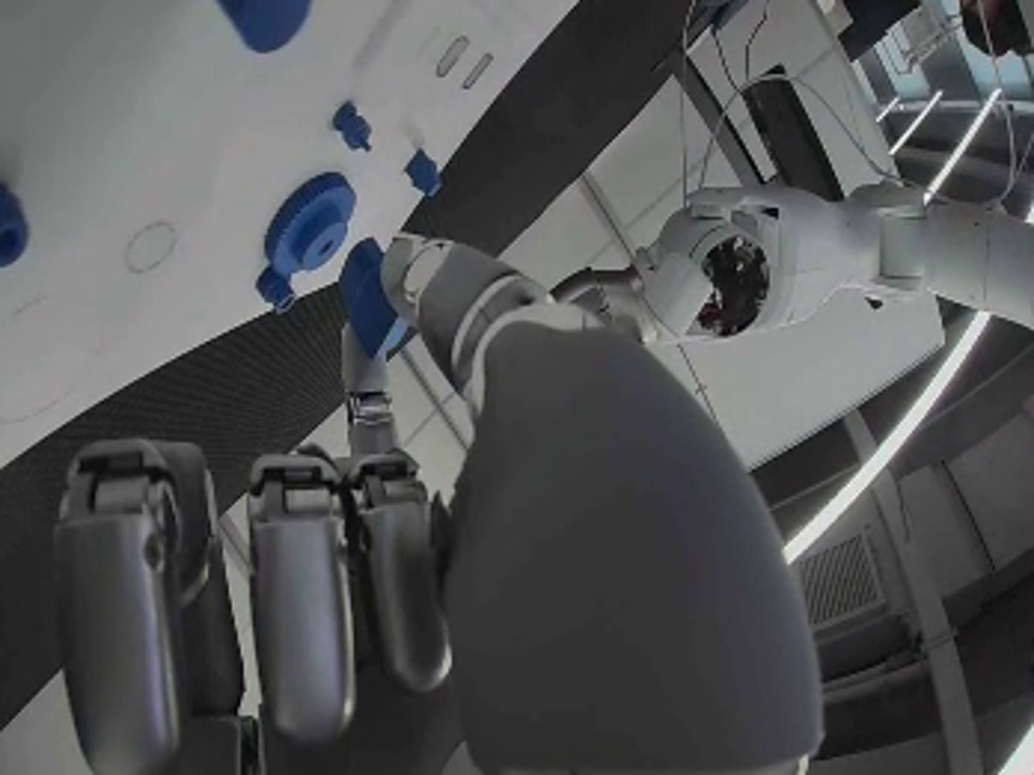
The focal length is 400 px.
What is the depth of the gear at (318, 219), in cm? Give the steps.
Real size: about 6.1 cm
Edge pixels: (273, 265), (353, 186)
Size in the image = sqrt((353 - 273)^2 + (265 - 186)^2) = 112 px
Depth = focal length * real size / size in the image = 400 * 6.1 / 112 = 21.8 cm
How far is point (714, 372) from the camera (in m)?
1.35
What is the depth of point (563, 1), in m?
0.21
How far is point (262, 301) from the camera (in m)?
0.26
